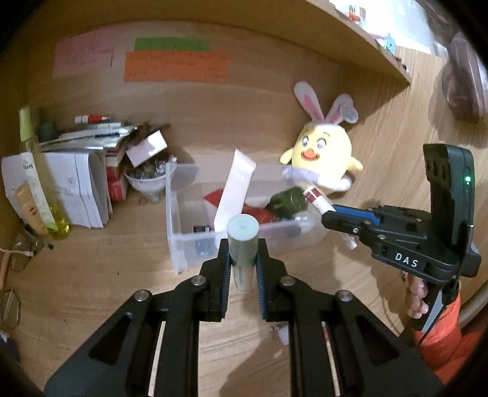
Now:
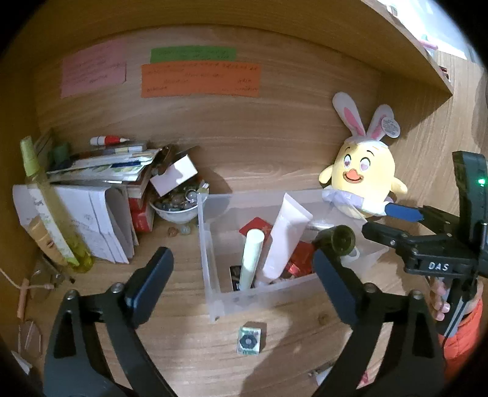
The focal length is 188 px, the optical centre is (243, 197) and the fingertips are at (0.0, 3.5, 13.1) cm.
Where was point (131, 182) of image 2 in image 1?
[111, 149]
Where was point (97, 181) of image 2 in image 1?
[81, 148]
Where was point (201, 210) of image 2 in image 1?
[169, 177]
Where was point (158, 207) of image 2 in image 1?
[131, 177]
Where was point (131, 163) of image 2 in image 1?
[111, 135]
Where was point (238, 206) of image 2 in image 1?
[203, 181]
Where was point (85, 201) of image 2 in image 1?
[70, 164]
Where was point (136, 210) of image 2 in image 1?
[112, 178]
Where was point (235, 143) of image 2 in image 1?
[203, 124]
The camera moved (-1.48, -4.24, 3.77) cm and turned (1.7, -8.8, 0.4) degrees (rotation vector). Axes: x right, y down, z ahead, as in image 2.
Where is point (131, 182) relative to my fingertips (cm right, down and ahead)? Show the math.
Match in image 1: (111, 149)
Lens distortion: too large to triangulate
Depth ~ 23.8 cm
Right of the camera ~ -16.3 cm
Down from the camera ~ -2.2 cm
Offset = (right, down, depth) - fingertips = (-16.3, -2.2, 23.8) - (0.0, 3.5, 13.1) = (-16.3, -5.7, 10.7) cm
Is that point where the fingertips would close? no
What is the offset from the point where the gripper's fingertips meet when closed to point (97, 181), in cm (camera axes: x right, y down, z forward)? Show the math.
Match in image 1: (81, 148)
Lens distortion: too large to triangulate
Depth ~ 18.3 cm
Right of the camera ~ -18.5 cm
Down from the camera ~ -2.0 cm
Offset = (right, down, depth) - fingertips = (-18.5, -2.0, 18.3) - (0.0, 3.5, 13.1) = (-18.5, -5.5, 5.2) cm
Is that point where the fingertips would close? no
